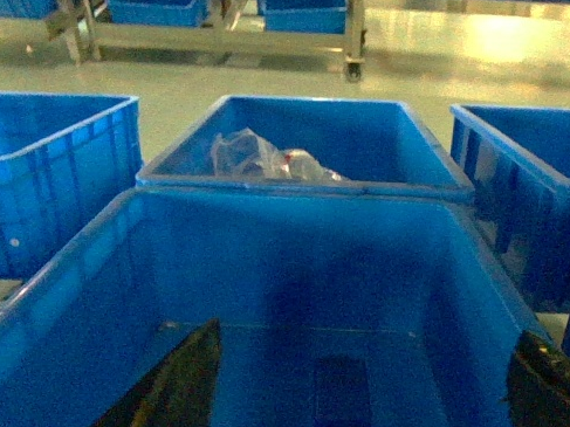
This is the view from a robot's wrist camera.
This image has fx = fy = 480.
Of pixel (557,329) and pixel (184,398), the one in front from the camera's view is pixel (184,398).
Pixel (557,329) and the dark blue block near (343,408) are 33.3 centimeters apart.
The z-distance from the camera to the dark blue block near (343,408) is 35.7 centimeters.
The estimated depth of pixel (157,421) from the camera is 7.6 centimeters.
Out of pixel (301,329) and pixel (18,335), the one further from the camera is pixel (301,329).
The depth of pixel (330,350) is 48.3 centimeters.
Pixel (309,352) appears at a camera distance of 48.1 centimeters.
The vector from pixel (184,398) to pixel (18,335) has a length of 24.8 centimeters.
